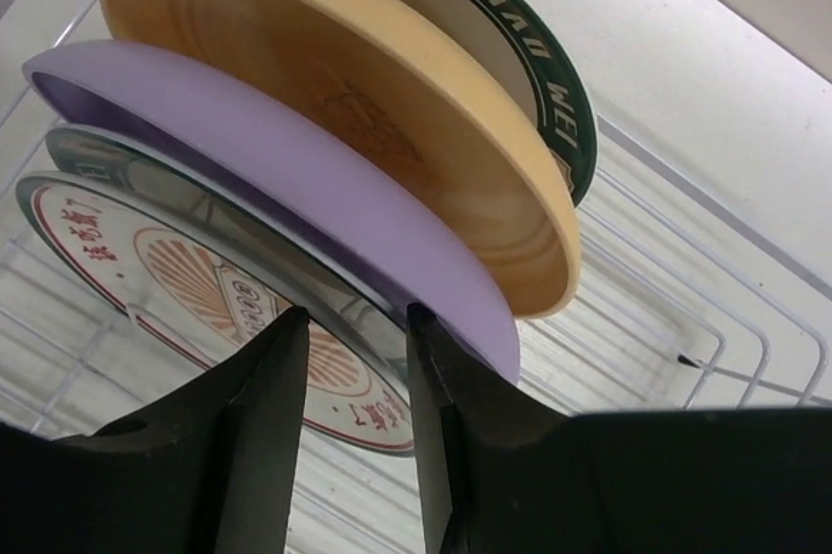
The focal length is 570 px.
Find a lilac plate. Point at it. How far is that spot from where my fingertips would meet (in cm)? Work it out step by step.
Where the fingertips would meet: pixel (356, 316), depth ≈ 14.9 cm
Lilac plate: pixel (350, 216), depth ≈ 12.7 cm
Forward = object depth − fingertip depth = 12.7 − 14.9 = -2.2 cm
Right of the fingertips ≈ -0.1 cm
Down from the fingertips ≈ -2.5 cm
Distance = √(forward² + right² + down²) = √((-2.2)² + (-0.1)² + (-2.5)²) = 3.3 cm
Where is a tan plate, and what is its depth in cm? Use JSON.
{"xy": [257, 9], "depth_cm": 18.8}
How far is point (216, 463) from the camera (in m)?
0.07
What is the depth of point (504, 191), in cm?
19.9
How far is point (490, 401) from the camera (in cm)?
8.3
